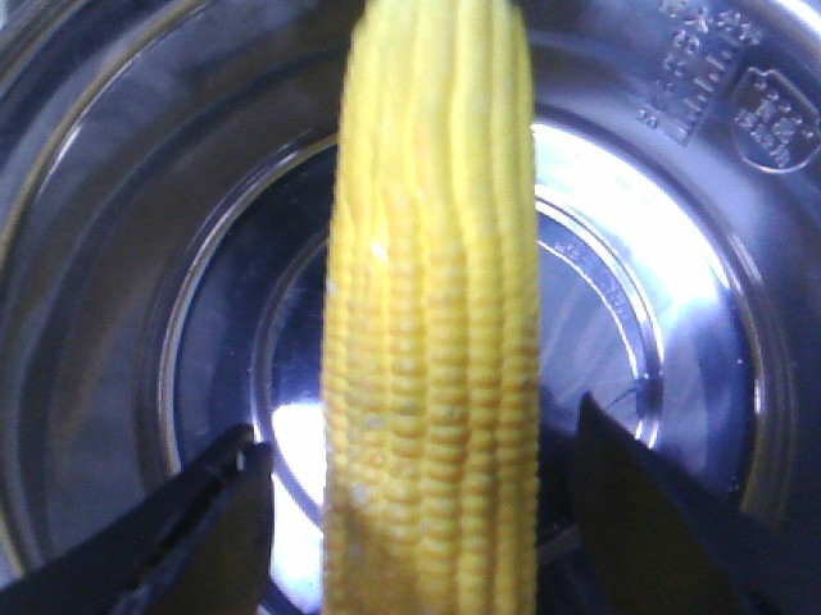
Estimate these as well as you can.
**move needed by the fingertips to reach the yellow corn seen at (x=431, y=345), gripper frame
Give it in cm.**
0.1 to the right, 2.7 up and 0.5 back

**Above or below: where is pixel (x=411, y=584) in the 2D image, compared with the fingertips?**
below

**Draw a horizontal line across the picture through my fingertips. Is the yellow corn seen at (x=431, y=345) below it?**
no

